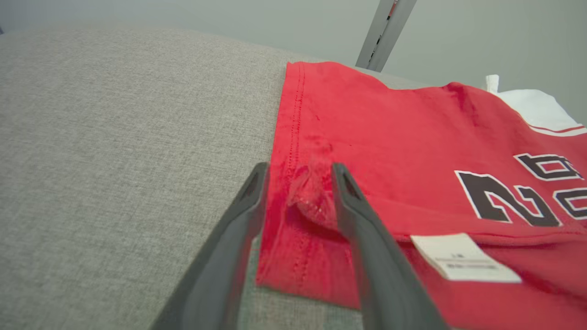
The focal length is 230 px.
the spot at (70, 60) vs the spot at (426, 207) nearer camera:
the spot at (426, 207)
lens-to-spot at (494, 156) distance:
19 cm
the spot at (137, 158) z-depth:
13 cm
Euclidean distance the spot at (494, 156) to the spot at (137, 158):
27 cm
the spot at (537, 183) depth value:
17 cm
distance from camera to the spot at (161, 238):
10 cm
